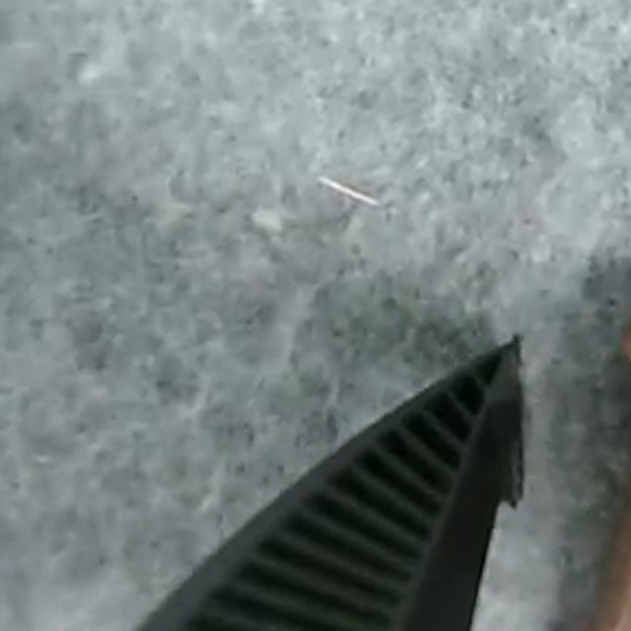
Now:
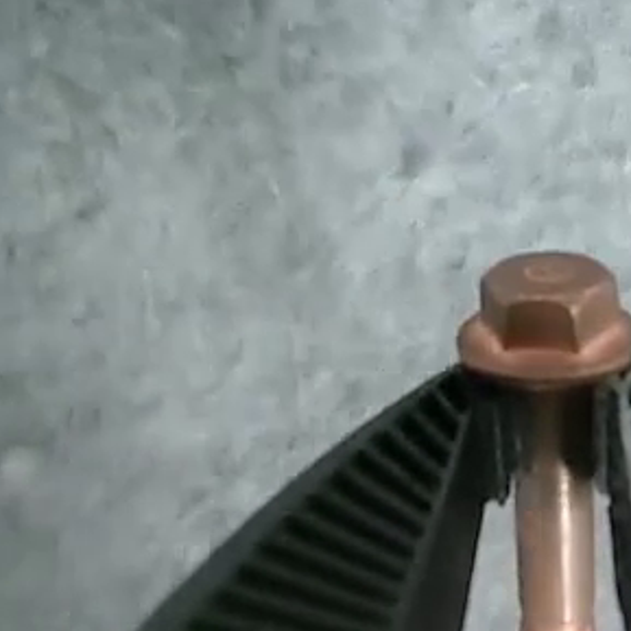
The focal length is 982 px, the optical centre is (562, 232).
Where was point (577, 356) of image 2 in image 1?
moved
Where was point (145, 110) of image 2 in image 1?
out of view
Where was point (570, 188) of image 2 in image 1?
hidden
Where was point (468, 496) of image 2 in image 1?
on the gripper
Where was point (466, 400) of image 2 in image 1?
on the gripper
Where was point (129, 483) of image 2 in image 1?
out of view
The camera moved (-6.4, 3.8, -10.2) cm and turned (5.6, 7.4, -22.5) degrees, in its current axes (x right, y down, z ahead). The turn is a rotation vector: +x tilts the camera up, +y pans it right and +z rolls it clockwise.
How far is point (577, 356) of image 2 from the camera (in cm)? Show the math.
Same point in image 1: it moved, so can't triangulate
Estimated depth ≈ 11.6 cm
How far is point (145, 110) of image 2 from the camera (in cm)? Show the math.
Same point in image 1: out of view, so can't triangulate
Estimated depth ≈ 22.4 cm
